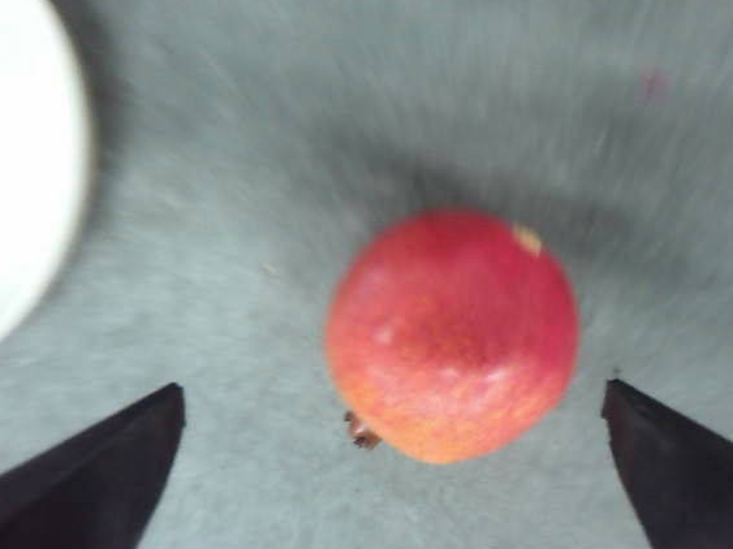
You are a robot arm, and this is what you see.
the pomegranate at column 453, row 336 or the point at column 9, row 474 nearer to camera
Looks like the point at column 9, row 474.
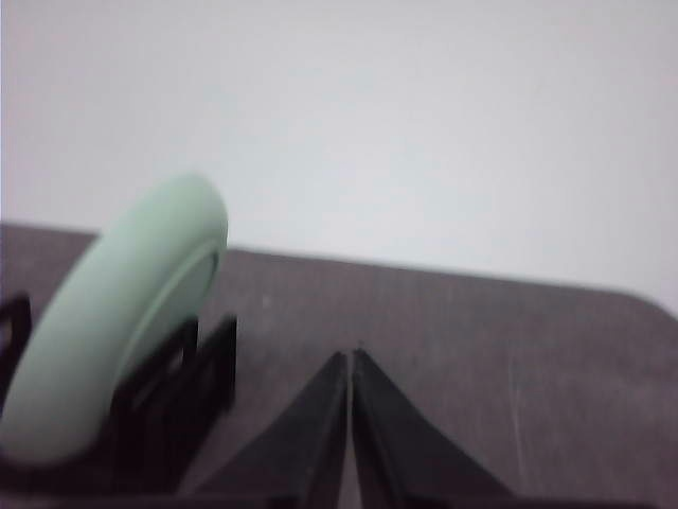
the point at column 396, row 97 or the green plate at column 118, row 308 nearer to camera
Looks like the green plate at column 118, row 308.
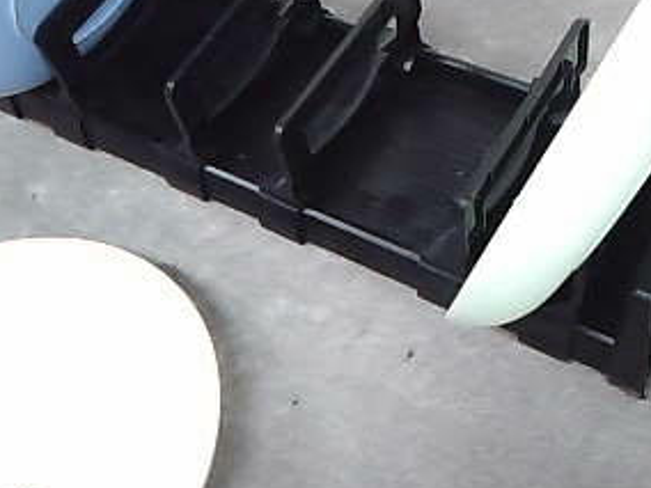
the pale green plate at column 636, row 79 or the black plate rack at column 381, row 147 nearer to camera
Looks like the pale green plate.
